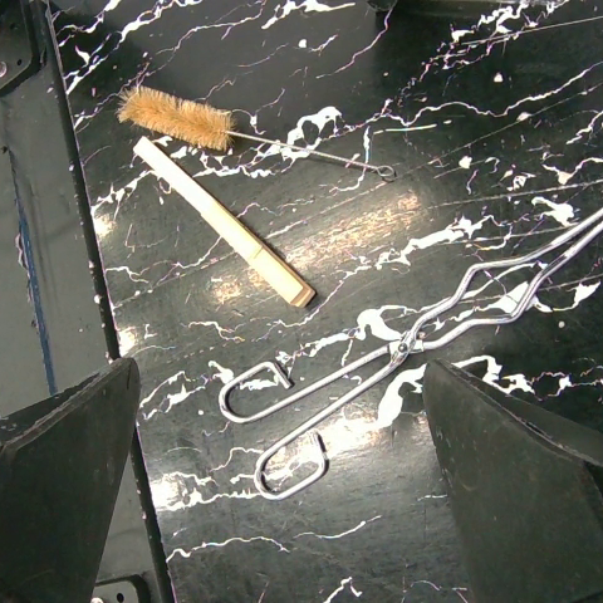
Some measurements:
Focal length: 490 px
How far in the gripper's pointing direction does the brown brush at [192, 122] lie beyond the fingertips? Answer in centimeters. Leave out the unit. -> 22.0
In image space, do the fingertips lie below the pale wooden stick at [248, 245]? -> yes
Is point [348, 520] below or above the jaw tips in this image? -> below
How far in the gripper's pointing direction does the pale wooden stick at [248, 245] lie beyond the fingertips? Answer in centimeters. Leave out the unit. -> 13.9
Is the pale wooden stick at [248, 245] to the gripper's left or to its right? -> left
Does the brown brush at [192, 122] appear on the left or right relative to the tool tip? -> left
